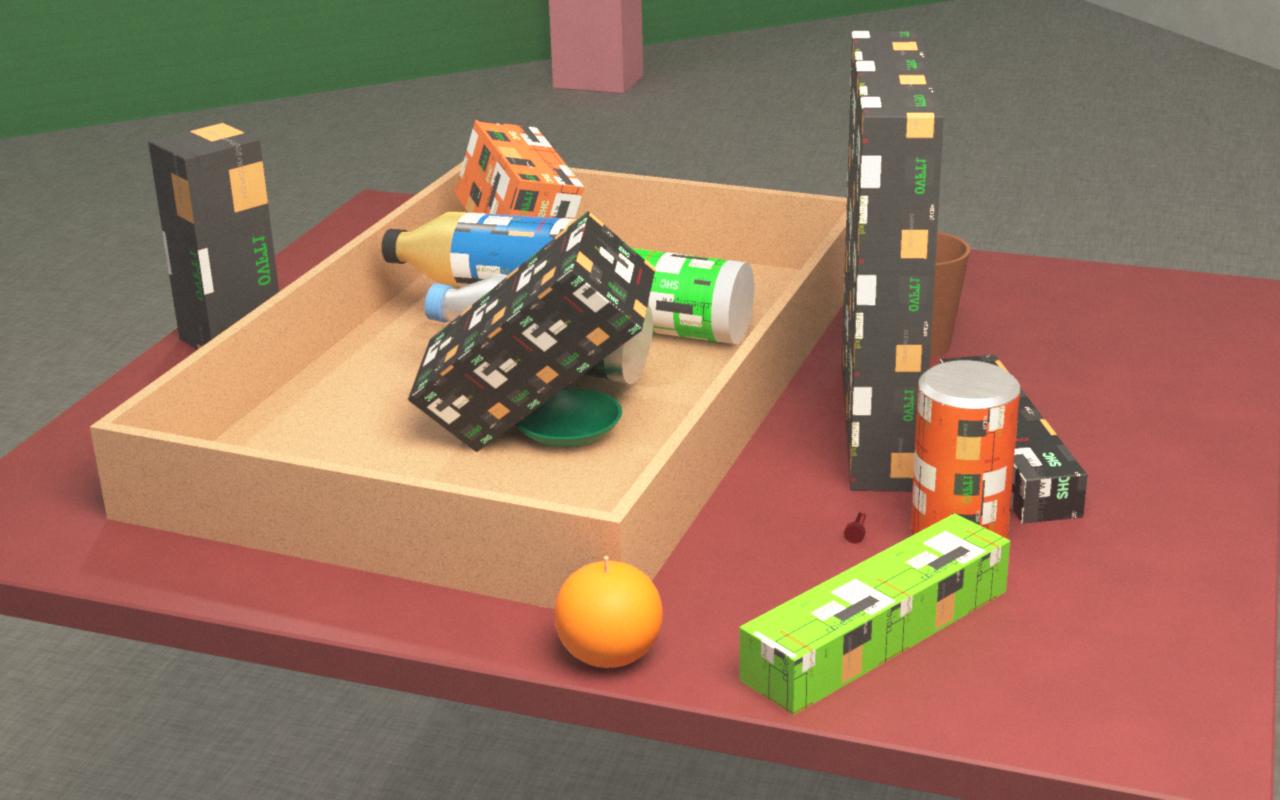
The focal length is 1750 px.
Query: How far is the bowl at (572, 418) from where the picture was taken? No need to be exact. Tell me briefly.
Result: 4 feet, roughly.
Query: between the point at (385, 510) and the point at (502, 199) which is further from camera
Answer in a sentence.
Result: The farther one is the point at (502, 199).
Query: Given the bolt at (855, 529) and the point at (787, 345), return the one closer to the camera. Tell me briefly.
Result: The bolt at (855, 529), it seems.
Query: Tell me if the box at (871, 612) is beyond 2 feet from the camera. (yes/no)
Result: Yes
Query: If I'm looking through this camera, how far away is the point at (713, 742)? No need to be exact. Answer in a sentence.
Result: The depth is 3 feet.
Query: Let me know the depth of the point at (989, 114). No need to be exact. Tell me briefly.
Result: Estimated at 14 feet.
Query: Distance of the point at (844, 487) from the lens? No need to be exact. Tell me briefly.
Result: Estimated at 4 feet.
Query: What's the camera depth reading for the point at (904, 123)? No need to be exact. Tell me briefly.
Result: Roughly 4 feet from the viewpoint.
